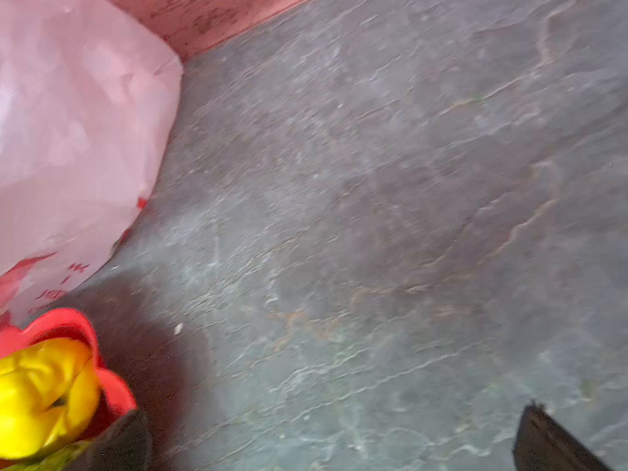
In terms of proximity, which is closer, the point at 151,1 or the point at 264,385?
the point at 264,385

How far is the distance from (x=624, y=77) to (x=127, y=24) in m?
0.386

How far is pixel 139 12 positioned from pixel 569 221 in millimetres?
434

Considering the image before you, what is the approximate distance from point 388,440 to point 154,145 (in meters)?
0.304

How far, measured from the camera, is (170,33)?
418mm

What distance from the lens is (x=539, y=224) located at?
8.43 inches

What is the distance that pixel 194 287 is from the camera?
11.70 inches

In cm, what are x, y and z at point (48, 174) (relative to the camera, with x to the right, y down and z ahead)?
(-18.0, -3.9, 26.0)

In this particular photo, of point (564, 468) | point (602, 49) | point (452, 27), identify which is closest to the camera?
point (564, 468)

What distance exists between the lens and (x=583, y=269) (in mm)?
198

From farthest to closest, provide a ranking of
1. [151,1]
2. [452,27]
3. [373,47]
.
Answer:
[151,1], [373,47], [452,27]

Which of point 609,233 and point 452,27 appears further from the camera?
point 452,27

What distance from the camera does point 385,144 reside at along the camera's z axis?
275 millimetres

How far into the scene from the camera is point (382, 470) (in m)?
0.203

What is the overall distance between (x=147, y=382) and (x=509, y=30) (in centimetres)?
35.9

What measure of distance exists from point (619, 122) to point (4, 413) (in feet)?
1.302

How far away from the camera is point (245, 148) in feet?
1.085

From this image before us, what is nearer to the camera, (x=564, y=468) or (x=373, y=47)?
(x=564, y=468)

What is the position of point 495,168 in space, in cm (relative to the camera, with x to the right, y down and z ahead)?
(11.7, -4.0, 23.6)

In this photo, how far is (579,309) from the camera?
0.192 m

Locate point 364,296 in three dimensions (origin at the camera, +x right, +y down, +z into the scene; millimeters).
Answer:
(33, 36, 240)

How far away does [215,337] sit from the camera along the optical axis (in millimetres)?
273

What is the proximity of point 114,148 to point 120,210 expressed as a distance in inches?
1.93
